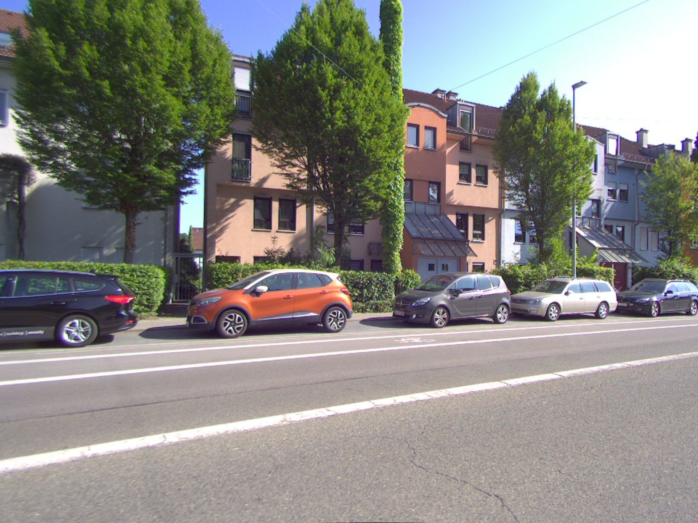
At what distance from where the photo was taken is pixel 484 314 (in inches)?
597

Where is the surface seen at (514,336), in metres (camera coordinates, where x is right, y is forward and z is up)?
(3.86, 9.76, -1.67)

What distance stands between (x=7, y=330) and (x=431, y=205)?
17.8 meters

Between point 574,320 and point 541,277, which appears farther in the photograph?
point 541,277

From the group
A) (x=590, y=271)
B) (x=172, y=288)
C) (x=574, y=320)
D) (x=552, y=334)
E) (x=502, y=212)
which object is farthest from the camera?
(x=502, y=212)

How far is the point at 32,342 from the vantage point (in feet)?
29.3

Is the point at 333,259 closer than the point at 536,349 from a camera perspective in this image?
No

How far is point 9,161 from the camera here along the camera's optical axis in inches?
641

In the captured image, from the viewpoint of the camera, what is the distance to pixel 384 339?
9.33 metres

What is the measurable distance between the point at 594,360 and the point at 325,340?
5.21 meters

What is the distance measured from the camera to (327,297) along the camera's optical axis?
11.1 metres

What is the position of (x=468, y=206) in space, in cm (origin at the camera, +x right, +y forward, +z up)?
(679, 2403, 302)

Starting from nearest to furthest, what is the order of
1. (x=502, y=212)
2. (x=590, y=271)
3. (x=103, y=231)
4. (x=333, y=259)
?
(x=333, y=259) < (x=103, y=231) < (x=590, y=271) < (x=502, y=212)

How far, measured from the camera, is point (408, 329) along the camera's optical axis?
11370 millimetres

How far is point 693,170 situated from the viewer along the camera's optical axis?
25029 millimetres

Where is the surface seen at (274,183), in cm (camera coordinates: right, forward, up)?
(-343, 2015, 348)

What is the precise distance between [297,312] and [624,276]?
72.7 ft

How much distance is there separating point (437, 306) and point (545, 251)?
1118 centimetres

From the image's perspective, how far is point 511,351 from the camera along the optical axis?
758 centimetres

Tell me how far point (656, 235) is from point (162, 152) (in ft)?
90.5

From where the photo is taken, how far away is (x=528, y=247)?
1002 inches

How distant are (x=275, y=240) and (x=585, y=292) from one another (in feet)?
43.9

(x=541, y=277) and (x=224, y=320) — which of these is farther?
(x=541, y=277)
